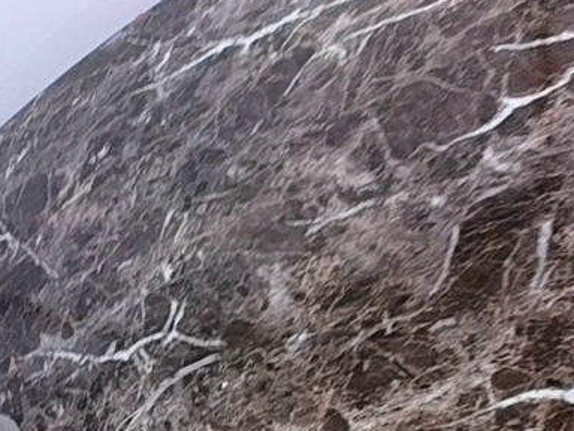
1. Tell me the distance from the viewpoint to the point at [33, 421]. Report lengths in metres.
about 0.377m
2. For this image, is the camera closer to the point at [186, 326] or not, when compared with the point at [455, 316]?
no
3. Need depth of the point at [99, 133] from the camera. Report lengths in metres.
about 0.479m
